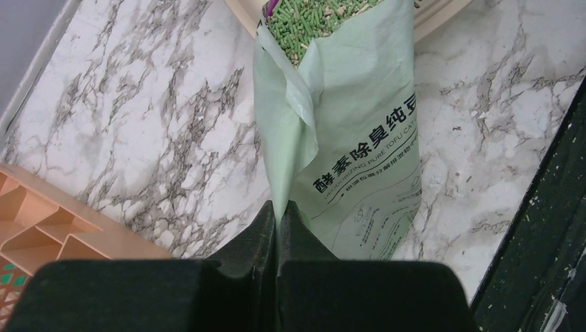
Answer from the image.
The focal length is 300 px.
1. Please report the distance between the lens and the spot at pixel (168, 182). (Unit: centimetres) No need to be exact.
roughly 42 centimetres
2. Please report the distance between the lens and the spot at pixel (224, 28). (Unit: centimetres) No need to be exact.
roughly 43 centimetres
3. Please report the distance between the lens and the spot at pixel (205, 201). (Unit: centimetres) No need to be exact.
roughly 40 centimetres
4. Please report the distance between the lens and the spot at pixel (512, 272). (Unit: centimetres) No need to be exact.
roughly 32 centimetres
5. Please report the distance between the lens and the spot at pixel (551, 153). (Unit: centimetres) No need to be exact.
roughly 33 centimetres
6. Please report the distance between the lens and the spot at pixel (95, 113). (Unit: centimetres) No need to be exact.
roughly 46 centimetres
